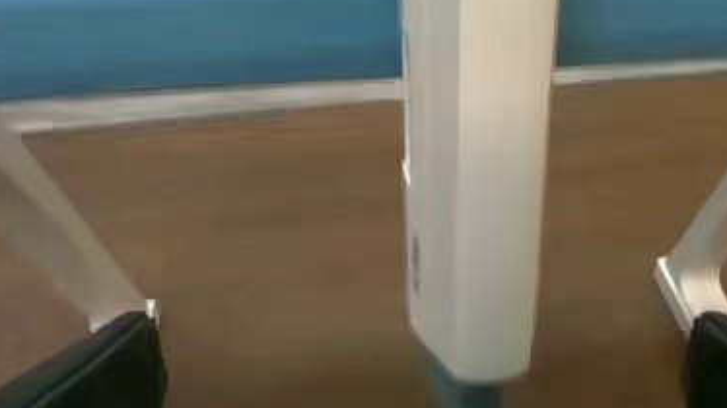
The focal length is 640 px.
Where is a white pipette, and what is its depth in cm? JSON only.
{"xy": [475, 82], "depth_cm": 9.8}
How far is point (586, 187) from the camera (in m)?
0.408
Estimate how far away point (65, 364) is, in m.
0.078
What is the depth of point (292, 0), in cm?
11.9
